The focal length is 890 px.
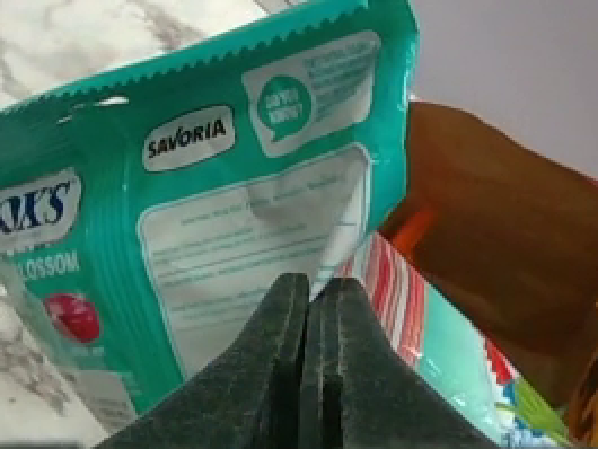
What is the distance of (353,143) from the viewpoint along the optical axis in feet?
0.47

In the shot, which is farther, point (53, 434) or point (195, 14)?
point (195, 14)

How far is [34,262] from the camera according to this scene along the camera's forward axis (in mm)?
185

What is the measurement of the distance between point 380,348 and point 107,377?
0.09 meters

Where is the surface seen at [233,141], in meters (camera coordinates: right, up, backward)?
(-0.011, 0.015, -0.157)

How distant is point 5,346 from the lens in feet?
1.84

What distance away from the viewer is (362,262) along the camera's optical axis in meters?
0.15

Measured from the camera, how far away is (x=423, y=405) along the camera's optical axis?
89mm

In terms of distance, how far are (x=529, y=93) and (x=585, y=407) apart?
11.84 inches

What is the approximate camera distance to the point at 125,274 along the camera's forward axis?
0.17 metres

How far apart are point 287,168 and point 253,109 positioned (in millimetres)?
12

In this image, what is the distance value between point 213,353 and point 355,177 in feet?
0.15

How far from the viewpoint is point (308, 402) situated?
93 millimetres

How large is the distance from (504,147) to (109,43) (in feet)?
1.28

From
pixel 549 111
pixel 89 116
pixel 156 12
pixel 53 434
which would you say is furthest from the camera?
pixel 156 12

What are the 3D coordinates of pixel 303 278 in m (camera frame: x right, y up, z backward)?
(0.001, -0.008, -0.139)

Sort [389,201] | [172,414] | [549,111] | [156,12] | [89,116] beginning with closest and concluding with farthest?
1. [172,414]
2. [389,201]
3. [89,116]
4. [549,111]
5. [156,12]

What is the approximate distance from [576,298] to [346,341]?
43.7cm

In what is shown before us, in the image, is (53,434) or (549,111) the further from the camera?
(549,111)

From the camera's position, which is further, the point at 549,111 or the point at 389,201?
the point at 549,111

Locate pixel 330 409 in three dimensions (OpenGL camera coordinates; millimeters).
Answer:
(3, -18, -89)

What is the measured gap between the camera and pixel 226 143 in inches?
6.20

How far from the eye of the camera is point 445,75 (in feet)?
2.27
